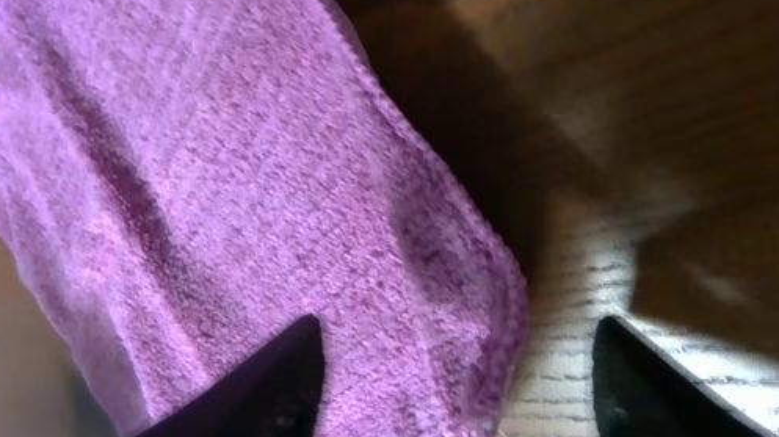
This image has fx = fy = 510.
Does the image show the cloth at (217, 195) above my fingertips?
Yes.
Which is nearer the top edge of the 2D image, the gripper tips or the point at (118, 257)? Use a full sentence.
The point at (118, 257) is closer to the top edge than the gripper tips.
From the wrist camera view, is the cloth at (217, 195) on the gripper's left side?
yes
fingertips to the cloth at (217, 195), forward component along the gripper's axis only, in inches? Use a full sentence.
In the gripper's forward direction, the gap from the tips to the cloth at (217, 195) measures 2.9 in.
